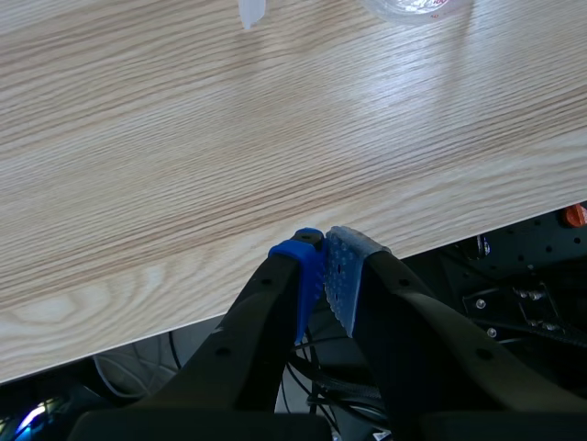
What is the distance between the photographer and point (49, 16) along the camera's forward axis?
21.8cm

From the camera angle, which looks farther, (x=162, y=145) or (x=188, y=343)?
(x=188, y=343)

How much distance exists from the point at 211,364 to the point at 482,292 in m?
0.374

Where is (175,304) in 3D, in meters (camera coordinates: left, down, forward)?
(0.061, 0.039, 0.183)

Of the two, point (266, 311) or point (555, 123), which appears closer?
point (266, 311)

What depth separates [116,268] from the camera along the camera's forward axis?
0.620ft

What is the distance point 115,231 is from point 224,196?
0.062 metres

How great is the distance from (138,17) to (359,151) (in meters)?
0.154

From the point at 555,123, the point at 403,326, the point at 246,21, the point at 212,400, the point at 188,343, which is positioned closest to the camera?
the point at 212,400

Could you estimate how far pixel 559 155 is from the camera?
0.176 metres

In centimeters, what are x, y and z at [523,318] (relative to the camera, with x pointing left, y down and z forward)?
(-22.7, 9.1, 35.7)

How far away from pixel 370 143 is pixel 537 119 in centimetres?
8.4

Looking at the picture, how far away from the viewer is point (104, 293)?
7.38 inches

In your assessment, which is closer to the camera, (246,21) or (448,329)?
(448,329)

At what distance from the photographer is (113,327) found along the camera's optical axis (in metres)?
0.184

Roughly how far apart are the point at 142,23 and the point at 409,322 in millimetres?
227

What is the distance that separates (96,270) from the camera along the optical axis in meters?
0.190

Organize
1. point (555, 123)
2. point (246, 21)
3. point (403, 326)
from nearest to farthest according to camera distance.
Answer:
1. point (403, 326)
2. point (555, 123)
3. point (246, 21)

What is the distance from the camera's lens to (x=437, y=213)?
0.583 ft

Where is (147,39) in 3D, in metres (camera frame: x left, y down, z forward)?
(0.087, -0.110, 0.209)

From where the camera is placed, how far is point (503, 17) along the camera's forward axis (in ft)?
0.621

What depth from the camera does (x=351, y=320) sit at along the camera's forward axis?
0.096 meters

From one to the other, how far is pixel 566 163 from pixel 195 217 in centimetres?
18.7
